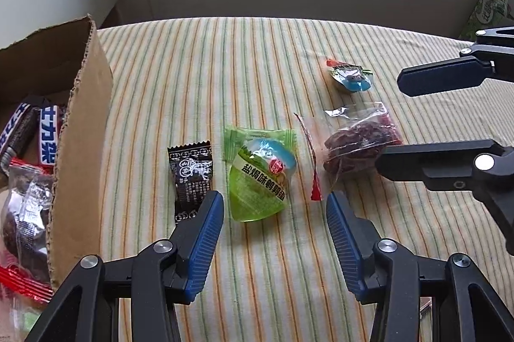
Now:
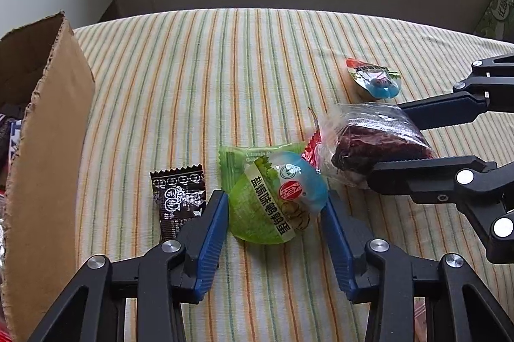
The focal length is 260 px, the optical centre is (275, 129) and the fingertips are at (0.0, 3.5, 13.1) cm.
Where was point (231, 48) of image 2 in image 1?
[230, 50]
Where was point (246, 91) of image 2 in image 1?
[243, 86]
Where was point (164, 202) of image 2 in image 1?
[179, 170]
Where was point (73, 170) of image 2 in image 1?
[98, 149]
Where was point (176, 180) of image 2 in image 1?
[188, 153]
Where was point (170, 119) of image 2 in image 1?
[182, 107]
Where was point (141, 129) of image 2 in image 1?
[157, 116]
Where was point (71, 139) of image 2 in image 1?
[97, 122]
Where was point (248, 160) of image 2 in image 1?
[248, 137]
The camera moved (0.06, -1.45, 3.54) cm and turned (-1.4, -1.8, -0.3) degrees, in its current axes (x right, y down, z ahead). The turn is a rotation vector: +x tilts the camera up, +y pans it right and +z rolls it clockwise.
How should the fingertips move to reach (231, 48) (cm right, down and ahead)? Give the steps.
Match in image 1: (230, 50)
Lens distortion: small
With the camera's turn undone = (230, 50) rotated by (1.4, 1.8, 0.3) degrees = (238, 43)
Parallax in x = 238 − 231 = 7 px, too small to triangulate
Depth ≈ 18.8 cm
Right of the camera ≈ -3.3 cm
Down from the camera ≈ -6.1 cm
Offset = (right, down, depth) − fingertips = (-3.3, -6.1, 18.8) − (0.0, 3.5, 13.1) = (-3.3, -9.6, 5.7) cm
Between the fingers? no
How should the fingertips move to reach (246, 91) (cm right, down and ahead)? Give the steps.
Match in image 1: (243, 86)
Lens distortion: small
With the camera's turn undone = (243, 86) rotated by (1.4, 1.8, 0.3) degrees = (251, 79)
Parallax in y = 79 − 91 = -12 px
Pixels from centre = 79 − 129 = -50 px
Depth = (focal length × move down − pixels from centre × move ahead) ÷ parallax = (260 × (-1.45) − (-50) × 3.54) ÷ (-12) = (-377 − (-177)) ÷ (-12) = -200 ÷ (-12) = 16.7 cm
Right of the camera = (x − centre x) × depth ÷ focal length = (246 − 275) × 16.7 ÷ 260 = -1.9 cm
Down from the camera = (y − centre y) × depth ÷ focal length = (91 − 129) × 16.7 ÷ 260 = -2.4 cm
Offset = (right, down, depth) − fingertips = (-1.9, -2.4, 16.7) − (0.0, 3.5, 13.1) = (-1.9, -5.9, 3.6) cm
Between the fingers? no
